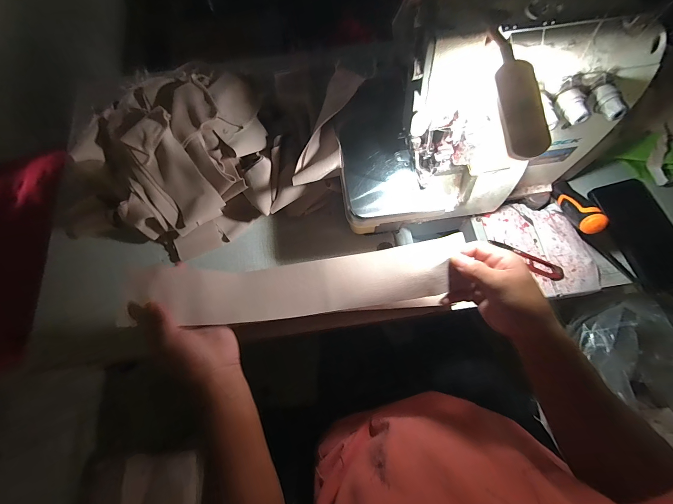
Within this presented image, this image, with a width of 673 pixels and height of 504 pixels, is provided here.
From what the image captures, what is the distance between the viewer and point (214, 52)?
1.611m

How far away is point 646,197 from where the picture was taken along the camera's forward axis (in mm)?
454

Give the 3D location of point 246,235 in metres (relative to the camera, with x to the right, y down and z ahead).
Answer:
(-0.139, -0.025, 0.454)

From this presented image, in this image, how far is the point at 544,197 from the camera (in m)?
0.451

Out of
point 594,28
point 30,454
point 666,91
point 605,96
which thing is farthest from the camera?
point 30,454

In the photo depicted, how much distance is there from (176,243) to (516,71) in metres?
0.457

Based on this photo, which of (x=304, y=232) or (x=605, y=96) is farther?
(x=304, y=232)

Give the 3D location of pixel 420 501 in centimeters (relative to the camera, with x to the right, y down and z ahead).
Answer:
(7.5, 22.1, 25.9)

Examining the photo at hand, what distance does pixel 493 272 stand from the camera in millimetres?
289

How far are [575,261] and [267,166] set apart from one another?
0.448 meters

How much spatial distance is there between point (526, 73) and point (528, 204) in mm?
276

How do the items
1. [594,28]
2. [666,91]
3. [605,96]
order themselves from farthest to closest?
[666,91], [605,96], [594,28]

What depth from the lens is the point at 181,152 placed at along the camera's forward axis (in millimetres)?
393

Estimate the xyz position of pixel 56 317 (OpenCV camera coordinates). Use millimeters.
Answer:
(-415, 97, 434)

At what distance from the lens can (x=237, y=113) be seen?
15.86 inches

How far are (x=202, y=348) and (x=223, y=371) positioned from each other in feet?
0.105

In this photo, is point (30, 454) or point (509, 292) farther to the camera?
point (30, 454)

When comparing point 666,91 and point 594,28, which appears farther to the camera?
point 666,91

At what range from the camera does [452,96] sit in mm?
281

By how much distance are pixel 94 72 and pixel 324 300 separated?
165.8 cm

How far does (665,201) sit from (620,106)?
30.7 cm

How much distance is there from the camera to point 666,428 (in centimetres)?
45.7

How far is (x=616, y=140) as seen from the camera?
0.394m
